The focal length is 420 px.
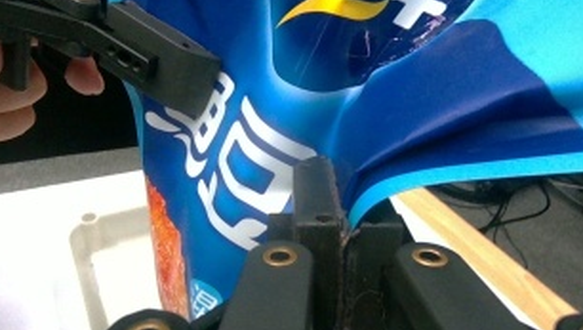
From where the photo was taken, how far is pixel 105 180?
468 mm

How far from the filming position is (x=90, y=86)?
0.643ft

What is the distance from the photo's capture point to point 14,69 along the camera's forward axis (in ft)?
0.494

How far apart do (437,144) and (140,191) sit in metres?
0.421

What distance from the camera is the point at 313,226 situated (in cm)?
7.7

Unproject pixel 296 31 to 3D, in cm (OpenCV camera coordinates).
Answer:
(0.1, -3.1, 9.8)

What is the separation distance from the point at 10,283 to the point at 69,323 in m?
0.071

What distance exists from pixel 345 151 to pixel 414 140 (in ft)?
0.073

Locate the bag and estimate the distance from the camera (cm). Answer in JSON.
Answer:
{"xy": [420, 67], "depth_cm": 8.7}

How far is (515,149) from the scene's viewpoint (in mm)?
74

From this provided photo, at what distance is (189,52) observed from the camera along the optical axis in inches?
4.32

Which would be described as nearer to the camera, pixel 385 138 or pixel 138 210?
pixel 385 138

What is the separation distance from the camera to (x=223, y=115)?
126mm

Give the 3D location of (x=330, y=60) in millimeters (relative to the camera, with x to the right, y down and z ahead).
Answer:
(9, -25, 98)

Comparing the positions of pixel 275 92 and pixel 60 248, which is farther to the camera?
pixel 60 248

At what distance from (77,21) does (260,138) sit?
7.0cm

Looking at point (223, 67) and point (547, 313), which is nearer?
point (223, 67)

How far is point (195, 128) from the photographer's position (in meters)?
0.139
